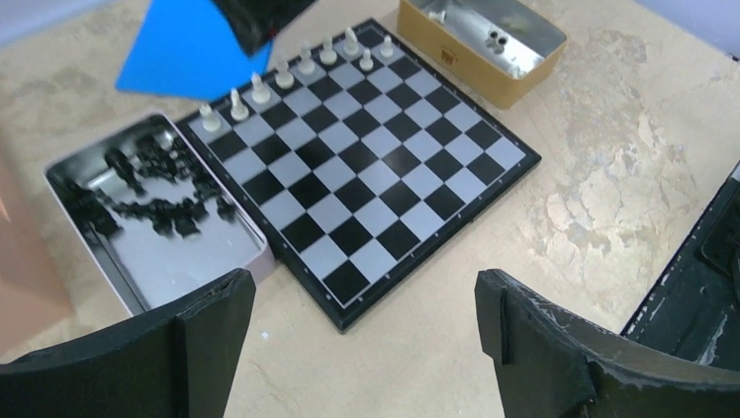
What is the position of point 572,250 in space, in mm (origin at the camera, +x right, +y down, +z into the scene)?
(206, 42, 420)

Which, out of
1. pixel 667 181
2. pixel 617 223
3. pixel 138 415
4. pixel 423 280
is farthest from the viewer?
pixel 667 181

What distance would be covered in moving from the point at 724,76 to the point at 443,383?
569 mm

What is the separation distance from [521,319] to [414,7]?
48.3 centimetres

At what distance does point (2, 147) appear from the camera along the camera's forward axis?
0.45m

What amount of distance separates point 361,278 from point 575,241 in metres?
0.22

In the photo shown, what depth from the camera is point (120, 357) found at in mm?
76

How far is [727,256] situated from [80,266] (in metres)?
0.63

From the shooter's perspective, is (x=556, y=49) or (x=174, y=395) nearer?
(x=174, y=395)

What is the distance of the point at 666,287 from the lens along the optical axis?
1.319 feet

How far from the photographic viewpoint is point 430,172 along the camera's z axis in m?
0.44

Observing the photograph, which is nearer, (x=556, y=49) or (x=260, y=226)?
(x=260, y=226)

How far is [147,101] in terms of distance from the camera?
487 millimetres

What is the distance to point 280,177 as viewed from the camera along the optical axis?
428mm

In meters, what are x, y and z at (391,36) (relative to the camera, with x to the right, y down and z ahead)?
(0.027, -0.218, 0.532)

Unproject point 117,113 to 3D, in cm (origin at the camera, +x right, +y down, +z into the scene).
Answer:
(-27.7, -10.5, 47.7)

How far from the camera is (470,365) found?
0.37 m

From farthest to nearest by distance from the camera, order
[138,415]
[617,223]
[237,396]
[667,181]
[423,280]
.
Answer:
[667,181] → [617,223] → [423,280] → [237,396] → [138,415]

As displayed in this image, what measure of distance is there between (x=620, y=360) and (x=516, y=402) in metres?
0.05

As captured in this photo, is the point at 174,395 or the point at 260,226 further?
the point at 260,226

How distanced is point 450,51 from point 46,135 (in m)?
0.45

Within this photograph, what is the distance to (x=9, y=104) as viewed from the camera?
18.77 inches

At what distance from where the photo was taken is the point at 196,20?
21.20 inches
